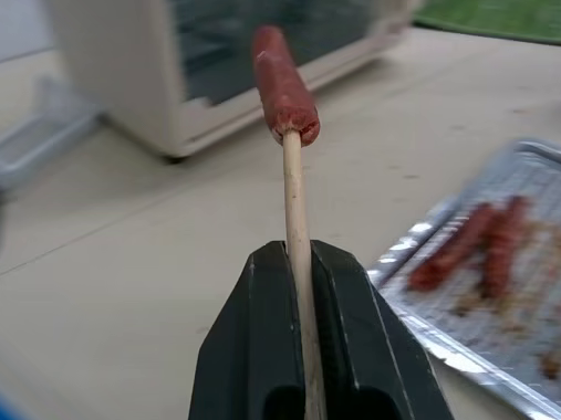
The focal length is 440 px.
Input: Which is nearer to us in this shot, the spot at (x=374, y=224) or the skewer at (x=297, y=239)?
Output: skewer at (x=297, y=239)
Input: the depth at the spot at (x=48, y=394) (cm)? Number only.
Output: 21.2
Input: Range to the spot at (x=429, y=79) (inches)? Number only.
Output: 18.8
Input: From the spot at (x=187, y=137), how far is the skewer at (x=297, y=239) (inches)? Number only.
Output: 9.3
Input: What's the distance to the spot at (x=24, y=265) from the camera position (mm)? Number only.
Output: 288
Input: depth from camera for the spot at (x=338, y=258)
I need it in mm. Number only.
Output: 81
